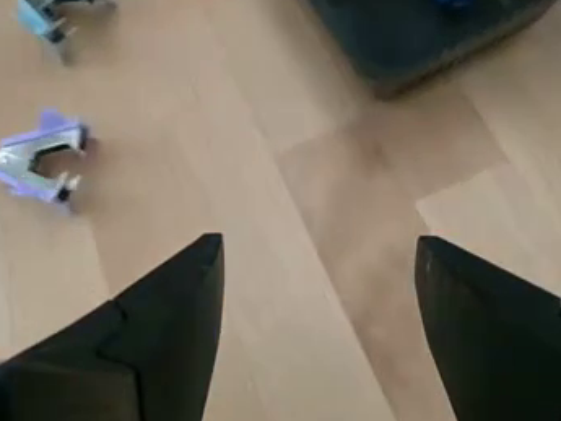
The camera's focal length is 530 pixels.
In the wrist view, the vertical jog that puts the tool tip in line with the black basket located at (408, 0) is 0.04m up.
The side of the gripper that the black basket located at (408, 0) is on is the right.
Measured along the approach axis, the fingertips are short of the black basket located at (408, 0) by 0.19m.
